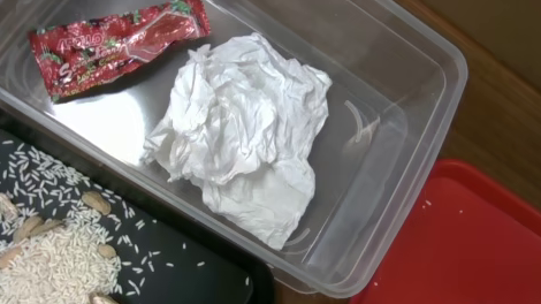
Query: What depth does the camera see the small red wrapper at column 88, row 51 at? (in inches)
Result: Roughly 11.3 inches.
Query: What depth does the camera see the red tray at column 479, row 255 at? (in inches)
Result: Roughly 13.4 inches.
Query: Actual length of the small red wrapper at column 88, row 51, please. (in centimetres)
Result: Somewhere around 13.4 centimetres.
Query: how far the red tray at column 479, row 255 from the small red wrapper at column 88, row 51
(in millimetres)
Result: About 376 millimetres, straight-line.
